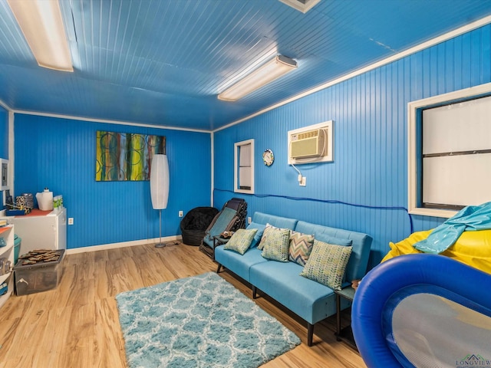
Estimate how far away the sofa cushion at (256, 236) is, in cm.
329.1
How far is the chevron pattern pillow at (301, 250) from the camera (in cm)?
262.7
